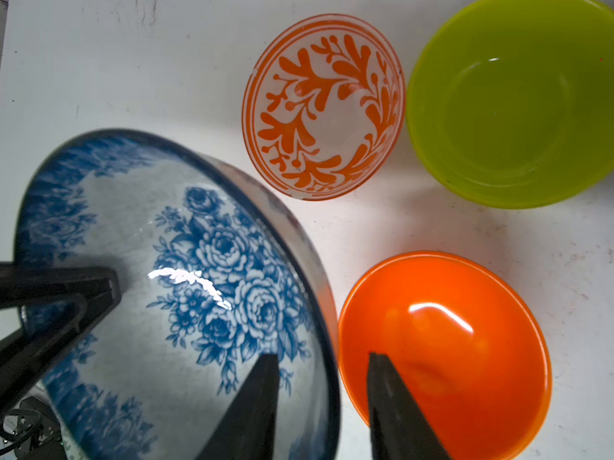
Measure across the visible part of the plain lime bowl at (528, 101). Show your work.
True span ~ 11.1 cm
Edges: (479, 0), (575, 193)
Span in the image = sqrt((575 - 479)**2 + (193 - 0)**2) = 216 px
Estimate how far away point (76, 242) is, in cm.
10.6
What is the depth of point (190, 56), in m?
0.312
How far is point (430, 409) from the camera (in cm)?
18.9
